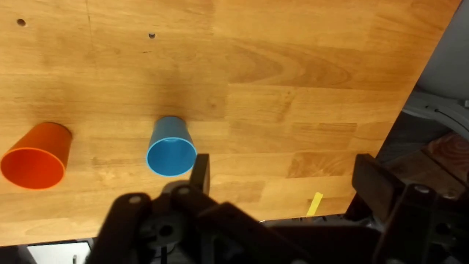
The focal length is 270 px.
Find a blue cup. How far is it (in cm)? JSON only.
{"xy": [171, 153], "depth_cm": 47.1}
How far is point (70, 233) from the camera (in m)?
0.574
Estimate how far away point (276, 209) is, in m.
0.675
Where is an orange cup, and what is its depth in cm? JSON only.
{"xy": [33, 163], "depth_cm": 41.1}
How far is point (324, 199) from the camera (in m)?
0.698
